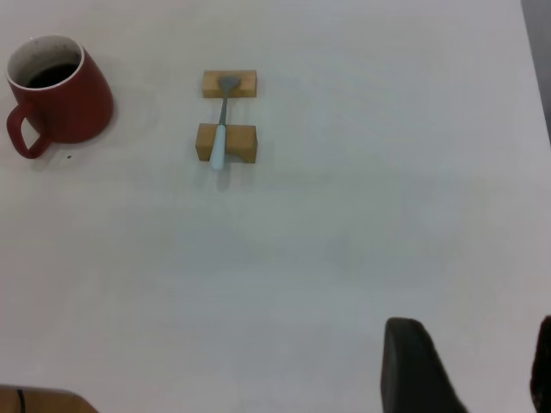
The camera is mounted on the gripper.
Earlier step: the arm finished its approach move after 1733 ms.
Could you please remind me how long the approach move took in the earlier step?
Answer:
1733 ms
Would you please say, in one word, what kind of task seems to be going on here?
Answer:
Manipulation
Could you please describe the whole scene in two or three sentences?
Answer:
A pale, smooth tabletop holds a dark red mug at the upper left and, beside it, a small grey and light blue utensil resting across two wooden blocks. Dark gripper fingers show at the lower right, and part of a brown object is visible at the lower left edge. The rest of the surface is mostly clear.
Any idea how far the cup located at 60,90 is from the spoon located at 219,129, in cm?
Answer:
15.8 cm.
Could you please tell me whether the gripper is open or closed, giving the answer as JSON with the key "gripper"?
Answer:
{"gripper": "open"}
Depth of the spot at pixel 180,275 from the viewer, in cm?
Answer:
49.3 cm.
